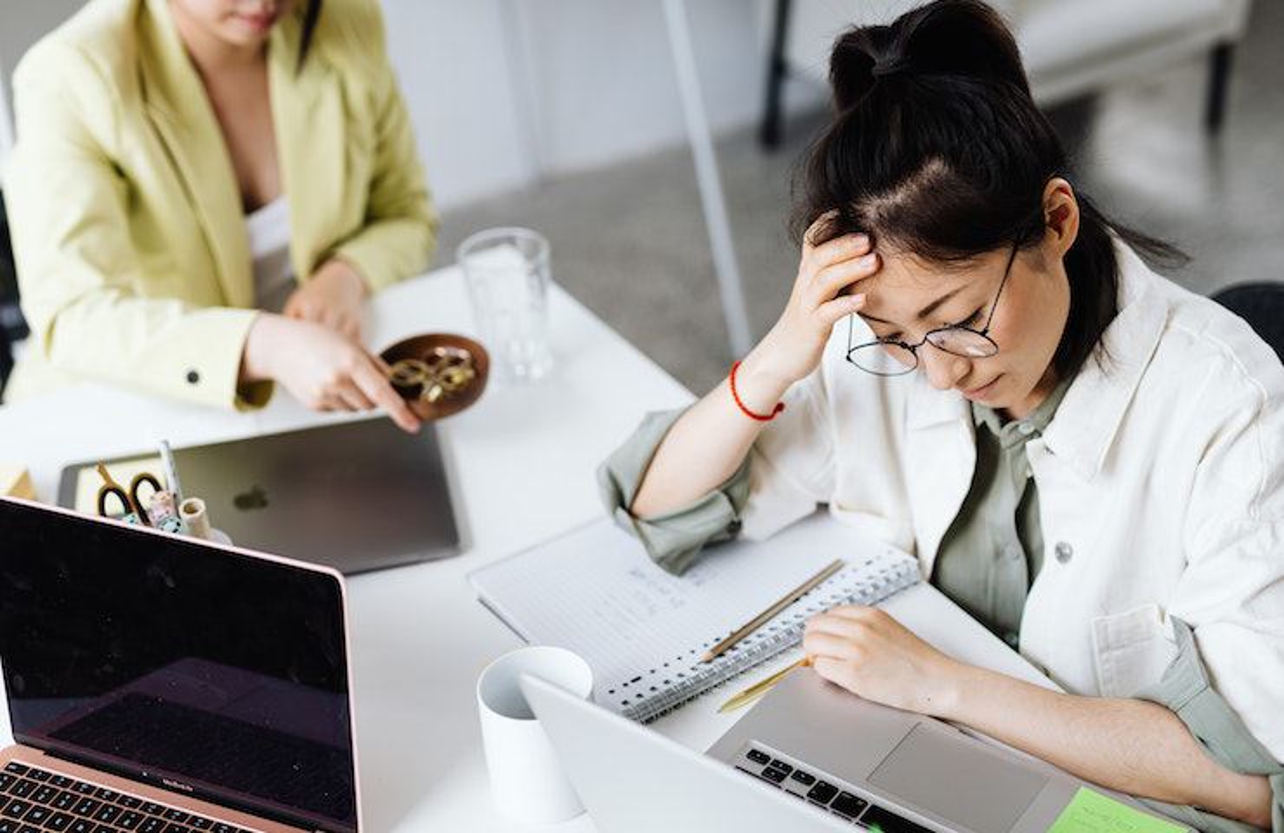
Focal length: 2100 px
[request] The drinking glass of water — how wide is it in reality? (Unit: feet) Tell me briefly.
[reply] The drinking glass of water measures 0.2ft across.
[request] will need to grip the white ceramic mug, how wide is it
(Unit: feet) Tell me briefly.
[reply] The white ceramic mug measures 0.2ft across.
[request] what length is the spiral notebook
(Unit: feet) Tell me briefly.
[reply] Judging from the image, the spiral notebook is about 1.0ft long.
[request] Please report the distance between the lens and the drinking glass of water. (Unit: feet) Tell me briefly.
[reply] Relative to the camera, the drinking glass of water sits at a depth of 5.8ft.
